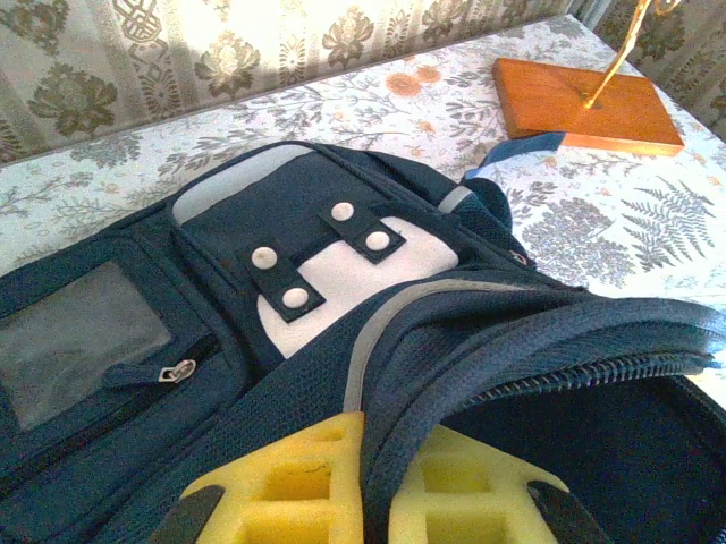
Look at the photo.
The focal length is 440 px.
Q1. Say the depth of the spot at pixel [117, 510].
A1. Roughly 20.0 centimetres from the viewpoint.

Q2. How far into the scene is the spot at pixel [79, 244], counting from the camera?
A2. Somewhere near 28.5 centimetres.

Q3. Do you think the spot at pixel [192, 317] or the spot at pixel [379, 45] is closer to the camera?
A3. Closer: the spot at pixel [192, 317]

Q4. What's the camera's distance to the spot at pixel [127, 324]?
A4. 25.7 centimetres.

